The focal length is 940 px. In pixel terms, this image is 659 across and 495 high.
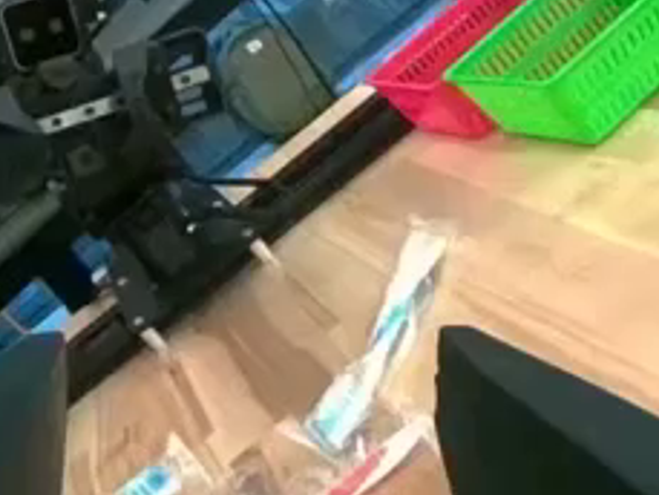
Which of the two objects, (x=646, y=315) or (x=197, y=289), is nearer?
(x=646, y=315)

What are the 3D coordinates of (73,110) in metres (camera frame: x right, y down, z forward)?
(-0.152, -0.081, 0.533)

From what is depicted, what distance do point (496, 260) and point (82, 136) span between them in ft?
0.819

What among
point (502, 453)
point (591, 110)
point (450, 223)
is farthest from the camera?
point (450, 223)

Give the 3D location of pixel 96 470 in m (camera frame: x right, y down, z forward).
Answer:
(-0.154, 0.147, 0.603)

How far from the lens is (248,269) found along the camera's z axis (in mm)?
722

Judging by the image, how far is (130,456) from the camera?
0.592m

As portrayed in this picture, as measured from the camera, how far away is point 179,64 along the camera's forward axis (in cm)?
56.0

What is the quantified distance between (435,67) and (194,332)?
0.273 m

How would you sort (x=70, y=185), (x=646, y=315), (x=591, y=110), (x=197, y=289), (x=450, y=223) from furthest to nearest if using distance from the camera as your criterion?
(x=197, y=289), (x=70, y=185), (x=450, y=223), (x=591, y=110), (x=646, y=315)

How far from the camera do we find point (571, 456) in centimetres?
8.1

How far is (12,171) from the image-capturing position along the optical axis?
506 mm

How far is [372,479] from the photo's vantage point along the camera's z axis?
43.5cm

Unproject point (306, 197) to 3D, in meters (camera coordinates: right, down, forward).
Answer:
(-0.021, -0.041, 0.743)

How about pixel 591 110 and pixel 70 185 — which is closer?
pixel 591 110

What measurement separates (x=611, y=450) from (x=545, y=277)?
42.1cm

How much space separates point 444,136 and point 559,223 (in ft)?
0.642

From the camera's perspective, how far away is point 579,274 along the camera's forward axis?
47.9 centimetres

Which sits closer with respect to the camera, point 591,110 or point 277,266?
point 591,110

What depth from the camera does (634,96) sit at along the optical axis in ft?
1.840

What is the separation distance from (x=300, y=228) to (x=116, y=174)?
0.486 ft

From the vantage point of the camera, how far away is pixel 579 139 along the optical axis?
22.49 inches

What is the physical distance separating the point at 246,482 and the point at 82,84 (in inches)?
9.77
